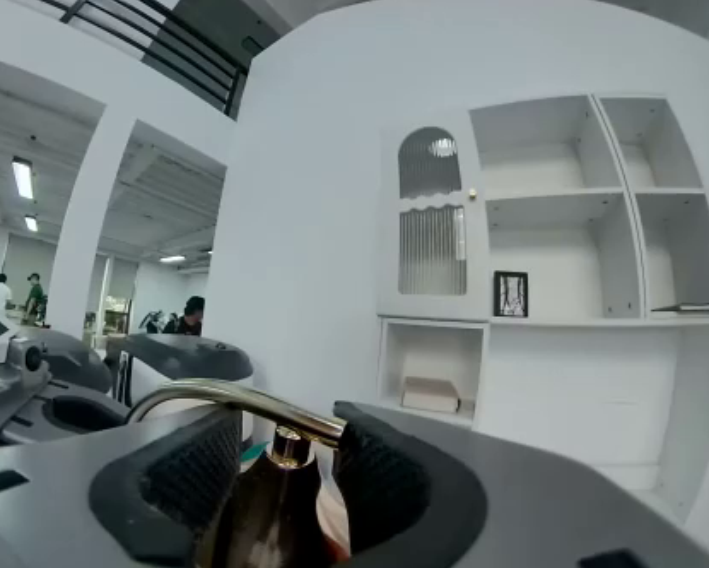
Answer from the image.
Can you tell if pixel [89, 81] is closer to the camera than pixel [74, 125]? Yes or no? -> yes
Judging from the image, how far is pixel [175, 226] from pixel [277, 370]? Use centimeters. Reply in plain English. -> 347.9 centimeters
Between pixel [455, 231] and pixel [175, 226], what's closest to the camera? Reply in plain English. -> Looks like pixel [455, 231].
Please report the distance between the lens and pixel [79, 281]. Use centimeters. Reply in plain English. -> 85.4 centimeters, roughly.
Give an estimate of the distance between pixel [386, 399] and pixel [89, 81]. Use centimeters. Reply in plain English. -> Around 220.1 centimeters.
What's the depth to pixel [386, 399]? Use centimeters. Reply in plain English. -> It's 77.0 centimeters away.
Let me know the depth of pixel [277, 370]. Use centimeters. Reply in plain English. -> Maybe 119.8 centimeters.
